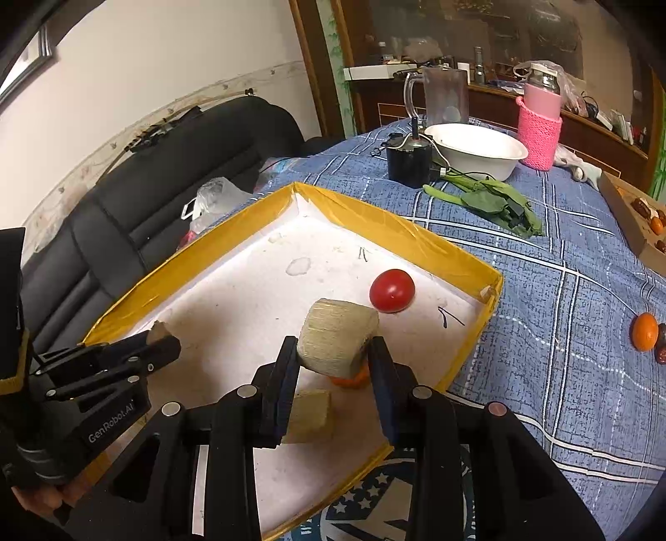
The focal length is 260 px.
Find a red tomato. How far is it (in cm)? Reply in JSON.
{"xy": [391, 289], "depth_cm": 16.8}
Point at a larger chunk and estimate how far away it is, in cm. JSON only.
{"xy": [336, 338], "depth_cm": 10.4}
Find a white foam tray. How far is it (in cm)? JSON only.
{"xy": [479, 287], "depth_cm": 15.7}
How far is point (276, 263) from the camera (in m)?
0.239
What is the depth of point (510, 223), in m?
0.212
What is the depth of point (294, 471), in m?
0.117
